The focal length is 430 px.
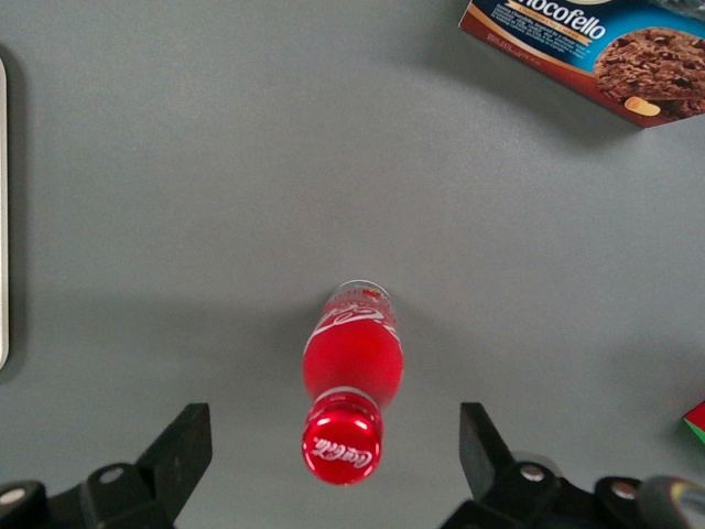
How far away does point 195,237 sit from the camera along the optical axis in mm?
322

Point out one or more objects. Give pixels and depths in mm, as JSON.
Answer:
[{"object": "bottle", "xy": [350, 369], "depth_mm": 186}]

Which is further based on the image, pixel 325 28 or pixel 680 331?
pixel 680 331

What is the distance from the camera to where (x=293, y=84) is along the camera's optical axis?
12.12 inches

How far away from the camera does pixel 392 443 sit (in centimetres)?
34.3

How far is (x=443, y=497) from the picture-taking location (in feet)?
1.146

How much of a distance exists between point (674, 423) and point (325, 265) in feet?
1.019

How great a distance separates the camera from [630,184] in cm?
31.8

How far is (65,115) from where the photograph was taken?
0.310 m

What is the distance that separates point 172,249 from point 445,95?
0.235 metres

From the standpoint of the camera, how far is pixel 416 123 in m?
0.312

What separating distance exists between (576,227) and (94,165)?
1.203ft

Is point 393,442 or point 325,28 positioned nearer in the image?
point 325,28

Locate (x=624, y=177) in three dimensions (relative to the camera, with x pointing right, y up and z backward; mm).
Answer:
(201, 66, -317)

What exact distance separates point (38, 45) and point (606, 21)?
14.80 inches

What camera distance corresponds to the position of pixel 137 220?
0.320 metres

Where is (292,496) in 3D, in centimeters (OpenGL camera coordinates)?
(-5.4, -19.1, -34.9)
